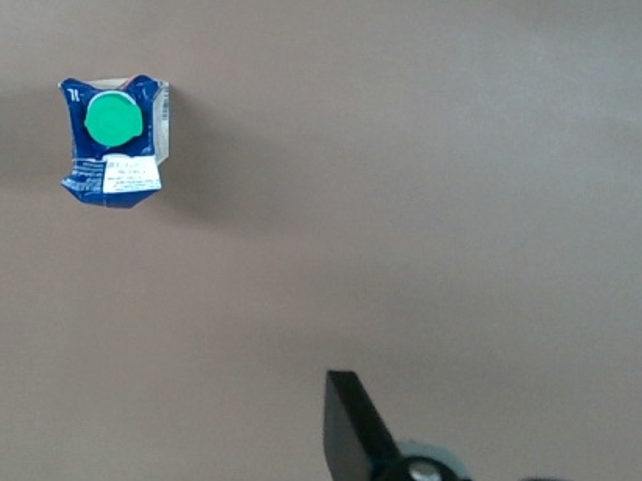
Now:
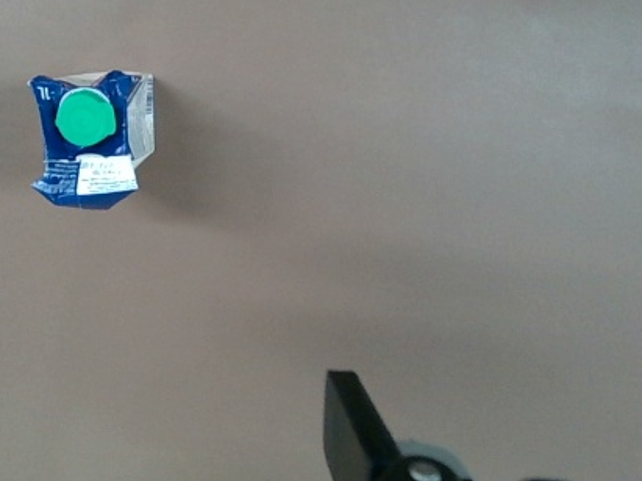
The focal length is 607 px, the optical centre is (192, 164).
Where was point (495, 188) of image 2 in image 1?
[498, 199]
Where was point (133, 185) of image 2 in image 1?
[157, 184]
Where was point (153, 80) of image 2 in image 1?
[170, 87]
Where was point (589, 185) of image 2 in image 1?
[588, 198]
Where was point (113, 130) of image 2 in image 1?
[139, 131]
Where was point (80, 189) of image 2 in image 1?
[106, 187]
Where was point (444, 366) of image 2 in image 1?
[446, 372]
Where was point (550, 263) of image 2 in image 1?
[550, 273]
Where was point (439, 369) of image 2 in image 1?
[441, 375]
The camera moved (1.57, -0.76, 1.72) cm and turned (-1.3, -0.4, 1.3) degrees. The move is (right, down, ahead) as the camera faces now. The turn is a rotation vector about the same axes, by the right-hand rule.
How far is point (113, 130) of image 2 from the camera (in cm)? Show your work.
In image 1: (139, 131)
Lens distortion: small
Without the rotation = (139, 131) rotated by (1.3, 0.4, -1.3) degrees = (142, 118)
Shift in x = 142 - 113 = 29 px
Pixels from centre = 142 - 192 = -50 px
Depth = (focal length * move right - pixels from centre * move ahead) / shift = (607 * 1.57 - (-50) * 1.72) / 29 = (952.99 - (-86)) / 29 = 1038.99 / 29 = 35.8 cm
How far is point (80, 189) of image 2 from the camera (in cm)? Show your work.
In image 1: (106, 187)
Lens distortion: small
Without the rotation = (106, 187) rotated by (1.3, 0.4, -1.3) degrees = (111, 175)
Shift in x = 111 - 80 = 31 px
Pixels from centre = 111 - 192 = -81 px
Depth = (focal length * move right - pixels from centre * move ahead) / shift = (607 * 1.57 - (-81) * 1.72) / 31 = (952.99 - (-139.32)) / 31 = 1092.31 / 31 = 35.2 cm
